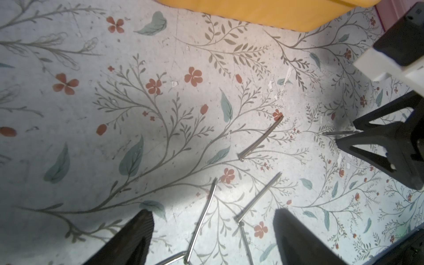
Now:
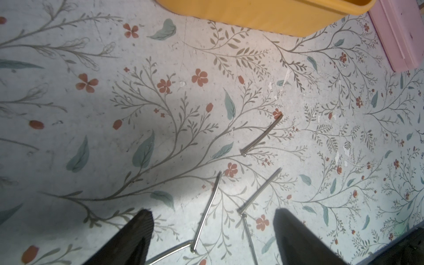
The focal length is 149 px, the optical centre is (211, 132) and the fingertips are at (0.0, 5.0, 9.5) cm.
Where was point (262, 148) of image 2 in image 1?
[261, 152]
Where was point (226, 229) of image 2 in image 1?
[222, 239]
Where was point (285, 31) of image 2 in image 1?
[286, 25]
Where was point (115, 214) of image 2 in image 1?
[101, 227]
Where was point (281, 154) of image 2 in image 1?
[281, 158]
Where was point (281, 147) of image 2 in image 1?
[281, 150]
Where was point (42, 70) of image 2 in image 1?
[13, 70]
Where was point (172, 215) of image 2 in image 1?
[163, 225]
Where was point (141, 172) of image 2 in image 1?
[129, 181]
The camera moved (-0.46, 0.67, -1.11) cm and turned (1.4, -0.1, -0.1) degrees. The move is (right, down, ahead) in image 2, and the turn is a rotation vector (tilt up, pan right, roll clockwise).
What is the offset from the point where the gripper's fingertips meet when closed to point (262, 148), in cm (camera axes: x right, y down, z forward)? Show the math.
Same point in image 1: (261, 152)
Lens distortion: small
Corrected for the turn = (261, 152) rotated by (-1.4, 0.1, 0.1) degrees = (261, 156)
Shift in y = 156 - 148 = 8 px, too small to triangulate
Estimated depth ≈ 17.4 cm
Right of the camera = (x - centre x) · depth / focal length = (262 - 211) · 17.4 / 149 = 6.0 cm
Down from the camera = (y - centre y) · depth / focal length = (148 - 132) · 17.4 / 149 = 1.9 cm
Offset = (right, down, depth) - fingertips = (6.0, 1.9, 17.4) - (0.0, 5.0, 9.5) = (6.0, -3.1, 7.9) cm
Is that point where the fingertips would close? no
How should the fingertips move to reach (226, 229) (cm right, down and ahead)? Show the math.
Same point in image 1: (222, 239)
Lens distortion: small, but non-square pixels can throw off triangulation
Estimated depth ≈ 15.6 cm
Right of the camera ≈ 1.5 cm
Down from the camera ≈ 9.6 cm
Offset = (right, down, depth) - fingertips = (1.5, 9.6, 15.6) - (0.0, 5.0, 9.5) = (1.5, 4.6, 6.1) cm
Is that point where the fingertips would close? no
